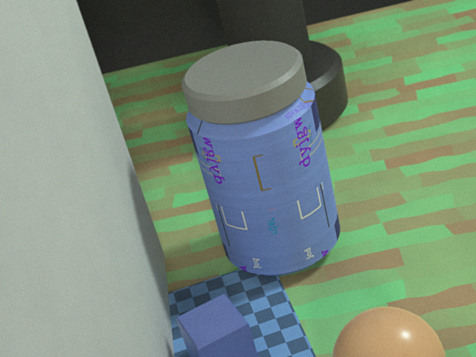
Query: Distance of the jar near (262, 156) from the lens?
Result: approx. 351 mm
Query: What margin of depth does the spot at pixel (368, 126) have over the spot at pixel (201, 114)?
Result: approx. 147 mm
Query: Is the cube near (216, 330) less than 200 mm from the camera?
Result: no
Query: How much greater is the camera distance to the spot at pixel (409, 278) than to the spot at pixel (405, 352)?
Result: approx. 90 mm
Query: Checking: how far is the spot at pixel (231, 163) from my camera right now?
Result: approx. 355 mm
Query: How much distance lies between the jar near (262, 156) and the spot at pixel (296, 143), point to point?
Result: approx. 16 mm
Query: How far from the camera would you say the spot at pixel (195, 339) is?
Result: approx. 335 mm
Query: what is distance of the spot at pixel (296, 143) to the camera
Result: approx. 354 mm
